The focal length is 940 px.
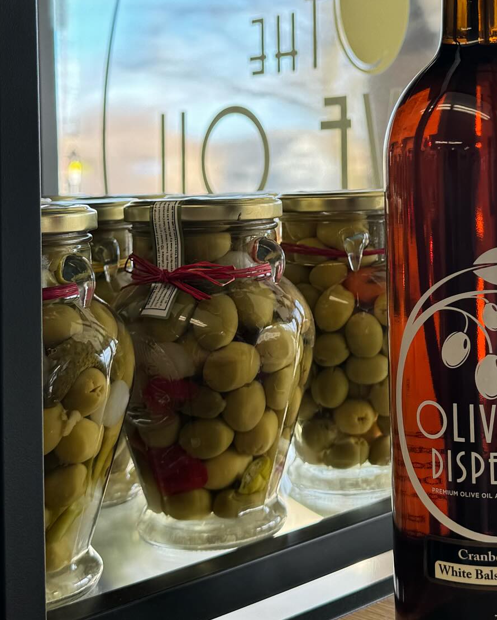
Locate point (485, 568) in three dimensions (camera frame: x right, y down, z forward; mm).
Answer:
(84, 92, 338)

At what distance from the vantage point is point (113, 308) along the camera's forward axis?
447 millimetres

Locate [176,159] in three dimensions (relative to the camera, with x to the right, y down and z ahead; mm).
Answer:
(-71, -150, 930)

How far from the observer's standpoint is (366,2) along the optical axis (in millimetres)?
778

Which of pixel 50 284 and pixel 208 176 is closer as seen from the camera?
pixel 50 284

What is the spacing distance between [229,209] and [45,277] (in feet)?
0.29

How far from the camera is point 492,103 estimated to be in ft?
1.10

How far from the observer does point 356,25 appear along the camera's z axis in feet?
2.57

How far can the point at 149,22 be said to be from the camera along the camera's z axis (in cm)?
95

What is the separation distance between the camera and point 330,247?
0.52 metres

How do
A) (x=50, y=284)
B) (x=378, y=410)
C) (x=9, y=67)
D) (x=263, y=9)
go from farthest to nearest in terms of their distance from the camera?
(x=263, y=9), (x=378, y=410), (x=50, y=284), (x=9, y=67)

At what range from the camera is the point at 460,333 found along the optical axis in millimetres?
339

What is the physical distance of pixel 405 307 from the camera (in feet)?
1.18

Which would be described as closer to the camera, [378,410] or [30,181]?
[30,181]

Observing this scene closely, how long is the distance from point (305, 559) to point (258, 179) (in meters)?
0.48

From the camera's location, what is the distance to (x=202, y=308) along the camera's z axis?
1.40 ft

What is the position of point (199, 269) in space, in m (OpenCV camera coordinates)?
(-0.02, -0.02, 0.43)

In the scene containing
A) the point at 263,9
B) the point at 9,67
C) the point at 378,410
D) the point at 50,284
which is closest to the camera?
the point at 9,67

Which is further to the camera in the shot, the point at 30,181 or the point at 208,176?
the point at 208,176

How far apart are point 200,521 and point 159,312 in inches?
4.2

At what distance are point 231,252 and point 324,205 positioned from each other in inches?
3.7

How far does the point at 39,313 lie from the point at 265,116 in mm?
554

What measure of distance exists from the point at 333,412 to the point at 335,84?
14.2 inches
